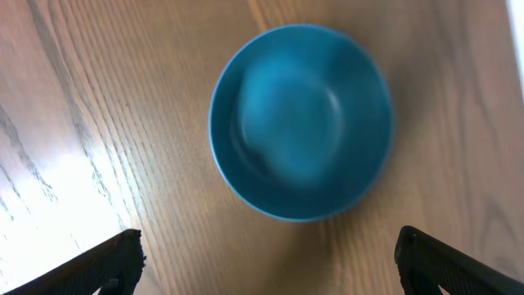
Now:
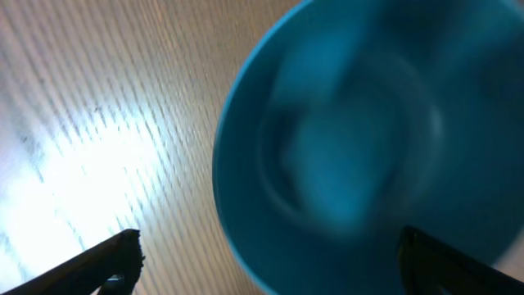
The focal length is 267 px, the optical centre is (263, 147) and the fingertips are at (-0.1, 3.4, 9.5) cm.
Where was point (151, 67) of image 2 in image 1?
[164, 79]
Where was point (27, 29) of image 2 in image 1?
[87, 57]
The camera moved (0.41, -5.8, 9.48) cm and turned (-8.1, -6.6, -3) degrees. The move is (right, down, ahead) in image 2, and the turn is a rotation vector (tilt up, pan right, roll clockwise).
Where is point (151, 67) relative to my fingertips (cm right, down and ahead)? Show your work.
Same point in image 1: (164, 79)
Lens distortion: small
With the camera's turn undone = (164, 79) rotated by (8.1, 6.6, 3) degrees = (199, 36)
Parallax in x = 199 − 151 = 48 px
Pixels from centre = 199 − 263 = -64 px
Depth = (focal length × move right − pixels from centre × move ahead) / parallax = (267 × 0.41 − (-64) × 9.48) / 48 = (109.47 − (-606.72)) / 48 = 716.19 / 48 = 14.9 cm
Right of the camera = (x − centre x) × depth / focal length = (151 − 263) × 14.9 / 267 = -6.3 cm
Down from the camera = (y − centre y) × depth / focal length = (67 − 147) × 14.9 / 267 = -4.5 cm
From the fingertips = (right, down, depth) − fingertips = (-6.3, -4.5, 14.9) − (-0.1, 3.4, 9.5) = (-6.2, -7.9, 5.4) cm
Would closing now pinch that exact spot? no
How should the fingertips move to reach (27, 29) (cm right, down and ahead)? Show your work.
Same point in image 1: (87, 57)
Lens distortion: small
With the camera's turn undone = (87, 57) rotated by (8.1, 6.6, 3) degrees = (125, 12)
Parallax in x = 125 − 27 = 98 px
Pixels from centre = 125 − 263 = -138 px
Depth = (focal length × move right − pixels from centre × move ahead) / parallax = (267 × 0.41 − (-138) × 9.48) / 98 = (109.47 − (-1308.24)) / 98 = 1417.71 / 98 = 14.5 cm
Right of the camera ≈ -13.0 cm
Down from the camera ≈ -6.5 cm
From the fingertips = (right, down, depth) − fingertips = (-13.0, -6.5, 14.5) − (-0.1, 3.4, 9.5) = (-12.9, -9.9, 5.0) cm
Would closing now pinch that exact spot? no
